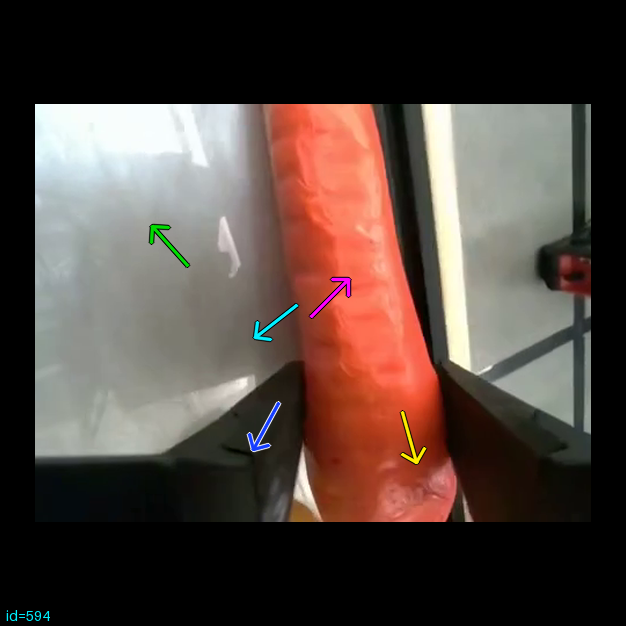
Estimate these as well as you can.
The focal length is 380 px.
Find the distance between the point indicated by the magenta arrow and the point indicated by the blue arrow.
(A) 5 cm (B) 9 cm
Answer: (A) 5 cm
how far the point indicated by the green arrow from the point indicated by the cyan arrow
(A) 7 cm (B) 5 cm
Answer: (B) 5 cm
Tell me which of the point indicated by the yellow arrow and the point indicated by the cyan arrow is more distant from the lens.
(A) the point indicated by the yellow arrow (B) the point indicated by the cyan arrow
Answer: (B) the point indicated by the cyan arrow
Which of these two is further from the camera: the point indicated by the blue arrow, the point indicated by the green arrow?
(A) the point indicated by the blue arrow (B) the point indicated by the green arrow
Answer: (B) the point indicated by the green arrow
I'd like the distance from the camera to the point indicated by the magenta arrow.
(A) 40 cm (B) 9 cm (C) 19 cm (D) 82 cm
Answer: (B) 9 cm
